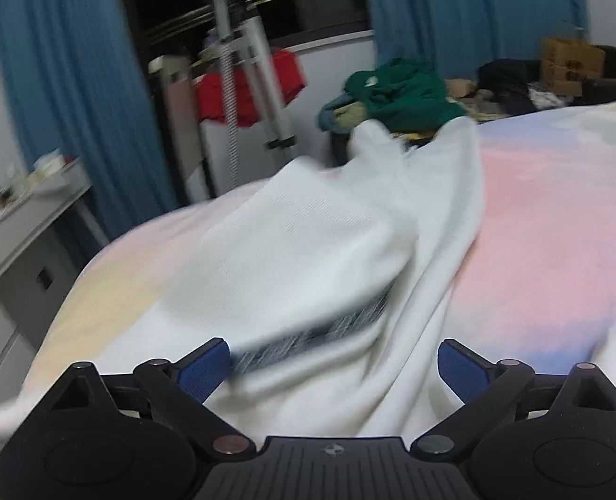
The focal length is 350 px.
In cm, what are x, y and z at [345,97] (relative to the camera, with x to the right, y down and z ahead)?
(14.5, -63.6, 134.8)

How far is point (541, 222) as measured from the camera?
300 mm

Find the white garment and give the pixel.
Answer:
[313, 261]

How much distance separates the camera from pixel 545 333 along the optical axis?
0.671 ft

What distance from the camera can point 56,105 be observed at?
4.290 ft

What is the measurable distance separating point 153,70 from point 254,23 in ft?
1.116

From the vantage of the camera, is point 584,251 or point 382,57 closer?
point 584,251

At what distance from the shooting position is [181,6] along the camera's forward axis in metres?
1.500

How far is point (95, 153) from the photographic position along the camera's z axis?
4.724 ft

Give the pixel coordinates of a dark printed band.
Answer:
[322, 336]

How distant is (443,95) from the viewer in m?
1.192

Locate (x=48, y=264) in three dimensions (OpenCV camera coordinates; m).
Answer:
(-1.375, 0.061, 1.475)

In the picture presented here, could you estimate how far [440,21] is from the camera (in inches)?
50.06

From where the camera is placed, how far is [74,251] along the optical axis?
163.3 cm

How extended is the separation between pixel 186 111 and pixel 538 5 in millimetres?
1771

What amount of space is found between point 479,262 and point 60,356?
0.452 meters

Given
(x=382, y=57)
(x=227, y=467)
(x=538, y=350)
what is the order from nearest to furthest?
(x=227, y=467) → (x=538, y=350) → (x=382, y=57)

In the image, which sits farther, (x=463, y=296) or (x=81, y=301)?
(x=81, y=301)

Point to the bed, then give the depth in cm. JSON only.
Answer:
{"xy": [566, 233], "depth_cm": 27.7}

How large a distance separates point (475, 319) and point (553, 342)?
65 millimetres
